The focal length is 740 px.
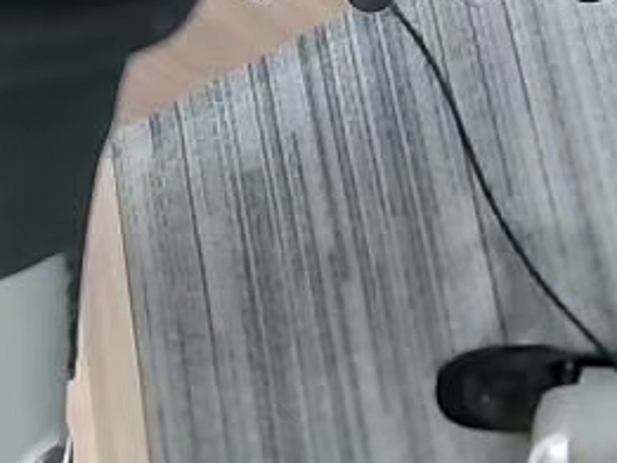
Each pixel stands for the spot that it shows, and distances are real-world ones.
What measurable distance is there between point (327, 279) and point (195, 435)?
190 millimetres

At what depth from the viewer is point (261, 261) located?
69.0 cm

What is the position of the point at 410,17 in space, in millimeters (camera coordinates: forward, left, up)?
(646, -91, 191)

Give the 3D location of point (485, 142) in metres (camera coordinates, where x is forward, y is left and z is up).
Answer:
(0.622, -0.151, 0.075)

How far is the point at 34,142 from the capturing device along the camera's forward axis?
9.3cm

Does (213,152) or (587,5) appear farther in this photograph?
(213,152)

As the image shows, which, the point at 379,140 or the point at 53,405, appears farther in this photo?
the point at 379,140

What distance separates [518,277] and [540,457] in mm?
309

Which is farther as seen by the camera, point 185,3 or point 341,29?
point 341,29

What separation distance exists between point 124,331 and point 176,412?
88 millimetres

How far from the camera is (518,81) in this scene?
2.013 feet

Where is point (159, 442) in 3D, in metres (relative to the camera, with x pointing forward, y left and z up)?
(0.717, 0.136, -0.193)

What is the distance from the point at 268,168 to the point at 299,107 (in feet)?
0.210

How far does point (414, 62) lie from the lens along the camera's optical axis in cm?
64.3

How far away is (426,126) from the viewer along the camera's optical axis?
2.095 ft

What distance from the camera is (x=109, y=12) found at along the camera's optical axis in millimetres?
81

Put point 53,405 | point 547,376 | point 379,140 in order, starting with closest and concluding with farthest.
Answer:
point 53,405 < point 547,376 < point 379,140

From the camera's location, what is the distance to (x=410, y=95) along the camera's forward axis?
64.4 cm

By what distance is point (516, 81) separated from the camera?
0.614 meters

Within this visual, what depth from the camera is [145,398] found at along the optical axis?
0.722 meters

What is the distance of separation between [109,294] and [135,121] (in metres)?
0.162

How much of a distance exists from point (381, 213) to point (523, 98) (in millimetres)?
157

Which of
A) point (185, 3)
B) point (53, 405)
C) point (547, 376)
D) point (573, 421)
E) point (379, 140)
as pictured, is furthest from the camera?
point (379, 140)
